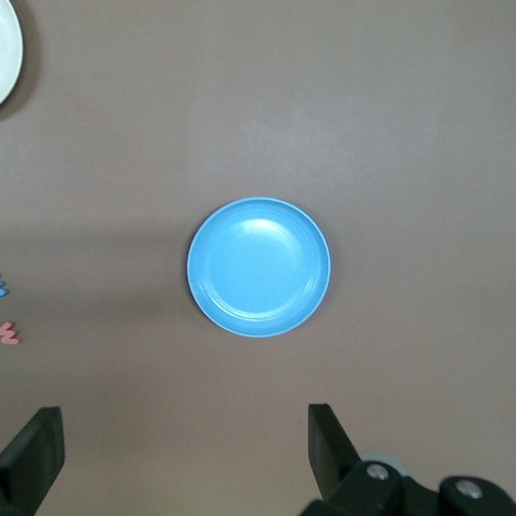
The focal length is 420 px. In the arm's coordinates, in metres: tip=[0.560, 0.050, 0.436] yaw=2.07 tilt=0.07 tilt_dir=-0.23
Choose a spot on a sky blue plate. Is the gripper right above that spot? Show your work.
Sky blue plate: at (258, 257)
Going straight down, the gripper lands at: (218, 249)
Gap right in the picture ≈ 0.056 m
Gap up in the picture ≈ -0.012 m
Picture right, in the arm's axes = (cos(yaw), sin(yaw)) = (cos(2.07), sin(2.07)) = (-0.479, 0.878)
Picture up, in the arm's axes = (-sin(yaw), cos(yaw)) = (-0.878, -0.479)
Move = gap right * picture right + gap up * picture up = 0.056 * (-0.479, 0.878) + (-0.012) * (-0.878, -0.479) = (-0.016, 0.055) m
Target = tip + move = (0.560, 0.050) + (-0.016, 0.055) = (0.544, 0.105) m
Distance to move = sqrt((-0.016)^2 + 0.055^2) = 0.057 m
Lined up (within 0.02 m)? 0.057 >= 0.02, so no
